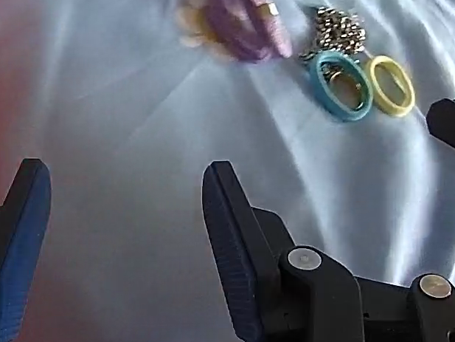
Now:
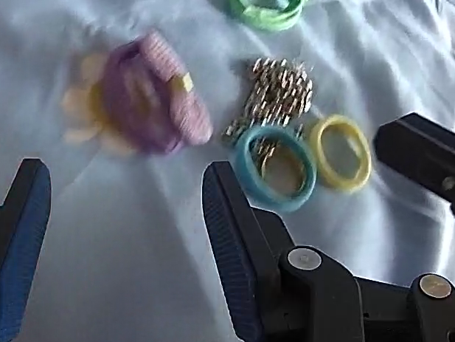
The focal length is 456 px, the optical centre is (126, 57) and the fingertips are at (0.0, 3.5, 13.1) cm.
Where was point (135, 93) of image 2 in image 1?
[233, 15]
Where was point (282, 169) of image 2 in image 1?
[345, 88]
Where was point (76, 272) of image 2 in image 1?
[190, 145]
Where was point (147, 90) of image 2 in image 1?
[241, 16]
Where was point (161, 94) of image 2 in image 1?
[253, 18]
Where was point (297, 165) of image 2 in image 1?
[356, 88]
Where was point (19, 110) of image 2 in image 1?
[144, 18]
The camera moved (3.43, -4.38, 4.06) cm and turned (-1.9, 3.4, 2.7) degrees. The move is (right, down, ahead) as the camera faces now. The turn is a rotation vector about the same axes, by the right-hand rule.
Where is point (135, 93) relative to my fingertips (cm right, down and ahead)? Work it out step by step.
Same point in image 1: (233, 15)
Lens distortion: small
Without the rotation = (233, 15) rotated by (1.9, -3.4, -2.7) degrees = (203, -4)
Parallax in y = -4 - 93 = -97 px
Pixels from centre = -4 - 57 = -61 px
Depth = (focal length * move down - pixels from centre * move ahead) / parallax = (456 * (-4.38) - (-61) * 4.06) / (-97) = (-1997.28 - (-247.66)) / (-97) = -1749.62 / (-97) = 18.0 cm
Right of the camera = (x - centre x) * depth / focal length = (135 - 126) * 18.0 / 456 = 0.4 cm
Down from the camera = (y - centre y) * depth / focal length = (93 - 57) * 18.0 / 456 = 1.4 cm
From the fingertips = (right, down, depth) - fingertips = (0.4, 1.4, 18.0) - (0.0, 3.5, 13.1) = (0.4, -2.1, 4.9) cm
Would closing now pinch that exact spot? no
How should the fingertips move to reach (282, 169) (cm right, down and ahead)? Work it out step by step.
Same point in image 1: (345, 88)
Lens distortion: large, but it has little effect on this depth
Without the rotation = (345, 88) rotated by (1.9, -3.4, -2.7) degrees = (313, 63)
Parallax in y = 63 - 169 = -106 px
Pixels from centre = 63 - 57 = 6 px
Depth = (focal length * move down - pixels from centre * move ahead) / parallax = (456 * (-4.38) - 6 * 4.06) / (-106) = (-1997.28 - 24.36) / (-106) = -2021.64 / (-106) = 19.1 cm
Right of the camera ~ 7.0 cm
Down from the camera ~ 5.0 cm
From the fingertips = (right, down, depth) - fingertips = (7.0, 5.0, 19.1) - (0.0, 3.5, 13.1) = (7.0, 1.5, 6.0) cm
Would closing now pinch that exact spot? no
